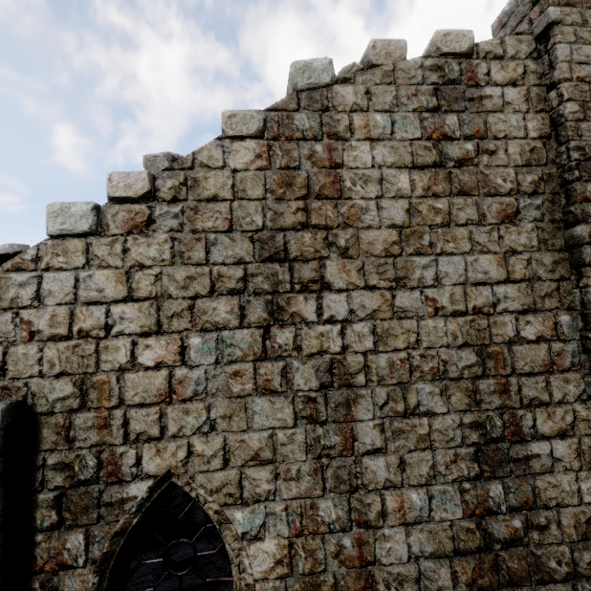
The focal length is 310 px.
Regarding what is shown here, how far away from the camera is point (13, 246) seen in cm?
444

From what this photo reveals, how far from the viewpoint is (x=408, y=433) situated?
4.44 metres

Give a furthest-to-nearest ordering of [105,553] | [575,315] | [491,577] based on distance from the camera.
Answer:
1. [575,315]
2. [491,577]
3. [105,553]

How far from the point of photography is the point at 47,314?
4140 millimetres

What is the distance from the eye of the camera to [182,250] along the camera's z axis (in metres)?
4.41

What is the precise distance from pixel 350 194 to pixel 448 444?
3.98 metres

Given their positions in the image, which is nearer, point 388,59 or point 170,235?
point 170,235

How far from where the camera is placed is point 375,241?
4.70 metres

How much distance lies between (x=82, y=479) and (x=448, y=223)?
6.32 m

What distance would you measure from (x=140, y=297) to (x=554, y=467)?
6.50 metres

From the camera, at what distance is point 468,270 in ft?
15.7

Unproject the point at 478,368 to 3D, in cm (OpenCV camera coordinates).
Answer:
(277, 110, 464)

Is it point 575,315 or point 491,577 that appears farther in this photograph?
point 575,315

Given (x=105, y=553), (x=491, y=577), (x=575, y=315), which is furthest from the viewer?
(x=575, y=315)

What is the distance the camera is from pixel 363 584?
4172mm

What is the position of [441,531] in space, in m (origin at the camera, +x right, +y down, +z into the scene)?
(2.04, 3.30, 4.33)

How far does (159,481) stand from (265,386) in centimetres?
184

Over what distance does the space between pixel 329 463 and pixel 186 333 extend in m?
2.70

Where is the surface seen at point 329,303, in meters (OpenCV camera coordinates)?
(0.51, 0.12, 4.56)

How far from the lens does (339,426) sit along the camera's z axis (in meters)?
4.38

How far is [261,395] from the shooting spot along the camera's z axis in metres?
4.35

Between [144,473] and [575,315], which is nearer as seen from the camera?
[144,473]

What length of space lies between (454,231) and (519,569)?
4.92 meters
